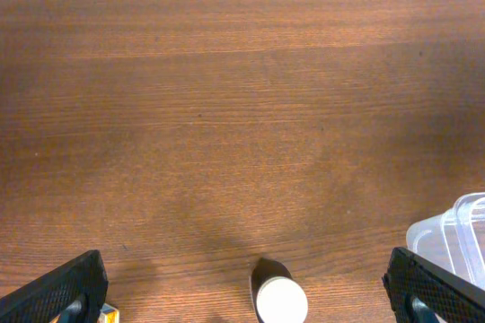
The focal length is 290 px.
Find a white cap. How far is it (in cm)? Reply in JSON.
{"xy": [280, 299], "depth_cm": 17.6}
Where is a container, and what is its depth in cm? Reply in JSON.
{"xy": [464, 230], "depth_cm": 21.7}
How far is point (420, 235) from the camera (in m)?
0.30
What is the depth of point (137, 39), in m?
0.38
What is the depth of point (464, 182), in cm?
32.0
